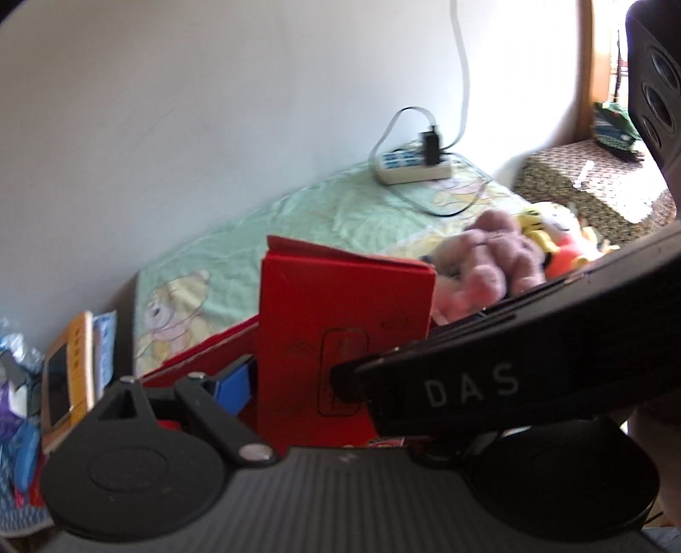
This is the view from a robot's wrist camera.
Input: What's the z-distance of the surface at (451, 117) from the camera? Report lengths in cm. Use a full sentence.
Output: Looking through the camera, the surface at (451, 117) is about 76.3 cm away.
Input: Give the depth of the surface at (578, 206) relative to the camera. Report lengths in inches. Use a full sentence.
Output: The surface at (578, 206) sits 31.7 in from the camera.
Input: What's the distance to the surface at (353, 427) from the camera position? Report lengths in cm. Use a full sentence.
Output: The surface at (353, 427) appears at a camera distance of 12.8 cm.
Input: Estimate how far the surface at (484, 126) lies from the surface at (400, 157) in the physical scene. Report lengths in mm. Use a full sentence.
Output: The segment joining the surface at (400, 157) and the surface at (484, 126) has a length of 440 mm.
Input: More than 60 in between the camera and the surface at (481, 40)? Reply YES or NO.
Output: NO
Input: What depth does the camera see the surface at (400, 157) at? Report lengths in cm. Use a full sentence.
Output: The surface at (400, 157) sits 62.7 cm from the camera.
